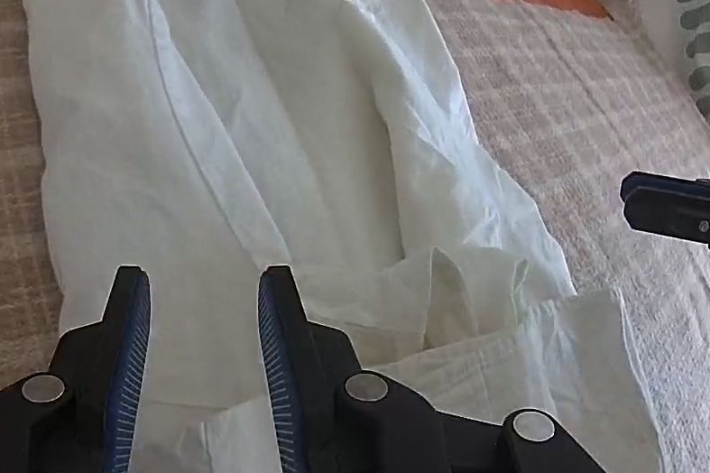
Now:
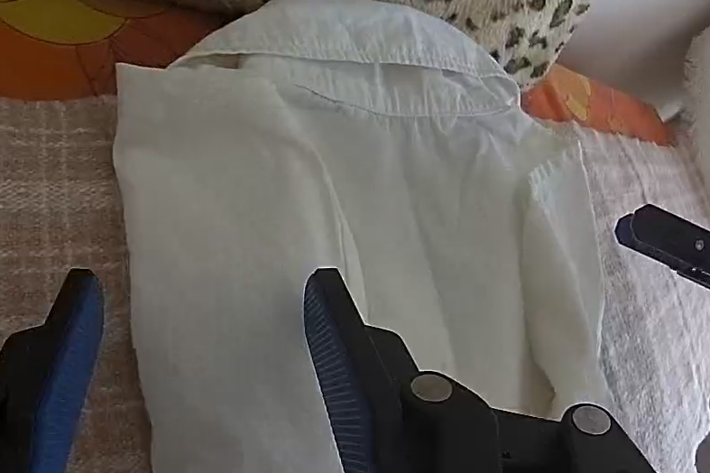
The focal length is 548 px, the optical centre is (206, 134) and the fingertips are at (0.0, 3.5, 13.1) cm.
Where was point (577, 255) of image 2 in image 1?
[420, 51]
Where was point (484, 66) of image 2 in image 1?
out of view
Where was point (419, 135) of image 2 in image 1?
out of view
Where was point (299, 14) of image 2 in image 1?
out of view
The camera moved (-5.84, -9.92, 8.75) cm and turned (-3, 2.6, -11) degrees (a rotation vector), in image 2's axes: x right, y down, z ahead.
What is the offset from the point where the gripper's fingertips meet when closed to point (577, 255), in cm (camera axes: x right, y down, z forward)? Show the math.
Match in image 1: (420, 51)
Lens distortion: too large to triangulate
Depth ≈ 21.7 cm
Right of the camera ≈ 18.0 cm
Down from the camera ≈ 5.9 cm
From the fingertips = (right, down, depth) − fingertips = (18.0, 5.9, 21.7) − (0.0, 3.5, 13.1) = (18.0, 2.4, 8.6) cm
Would closing now pinch that exact spot? no
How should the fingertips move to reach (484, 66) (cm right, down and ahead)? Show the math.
Match in image 1: out of view, so can't triangulate
Depth ≈ 24.0 cm
Right of the camera ≈ 13.5 cm
Down from the camera ≈ -3.3 cm
From the fingertips = (right, down, depth) − fingertips = (13.5, -3.3, 24.0) − (0.0, 3.5, 13.1) = (13.5, -6.8, 10.9) cm
Would closing now pinch that exact spot? no
